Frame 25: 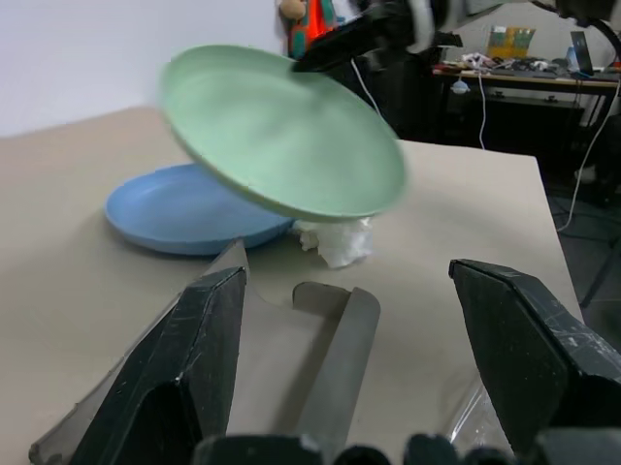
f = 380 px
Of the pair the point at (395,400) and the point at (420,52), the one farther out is the point at (420,52).
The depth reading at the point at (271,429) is 6.6 inches.
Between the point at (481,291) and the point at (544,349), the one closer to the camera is the point at (544,349).
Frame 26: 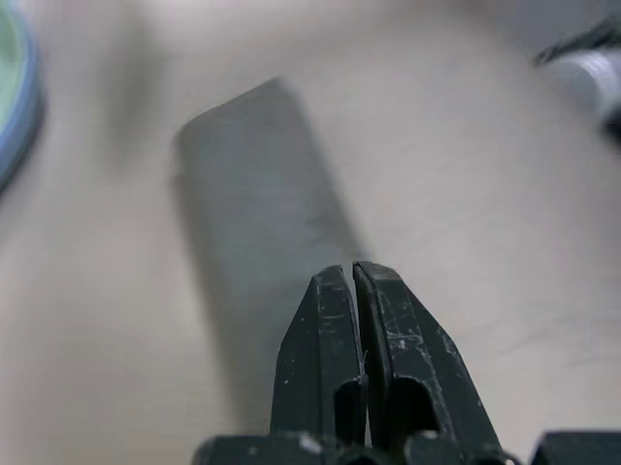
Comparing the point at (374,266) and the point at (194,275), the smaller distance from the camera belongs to the point at (374,266).
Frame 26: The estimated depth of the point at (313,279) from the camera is 3.3 inches.
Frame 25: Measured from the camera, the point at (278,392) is 7.3 inches away.
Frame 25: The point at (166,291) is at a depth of 10.3 inches.
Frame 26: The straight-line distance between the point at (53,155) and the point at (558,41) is 10.1 inches.
